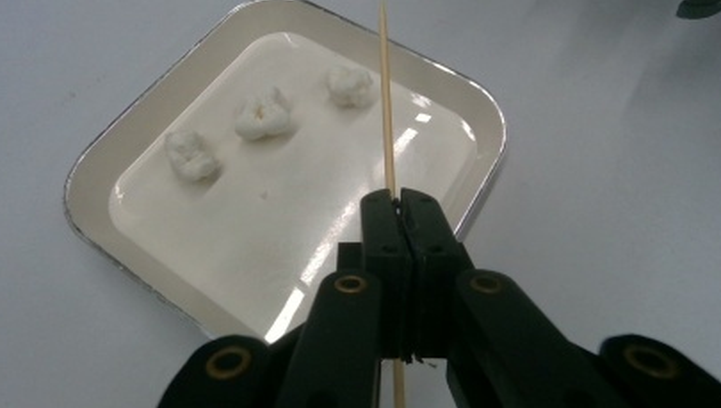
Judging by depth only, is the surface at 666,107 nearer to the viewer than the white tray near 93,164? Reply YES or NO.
NO
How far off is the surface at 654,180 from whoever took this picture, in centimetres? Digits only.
18.0
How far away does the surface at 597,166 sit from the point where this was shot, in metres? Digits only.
0.183
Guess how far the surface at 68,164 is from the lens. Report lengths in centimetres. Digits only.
18.1
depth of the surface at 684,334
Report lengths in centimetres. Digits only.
15.4
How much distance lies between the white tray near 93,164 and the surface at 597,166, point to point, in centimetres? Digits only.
22.8
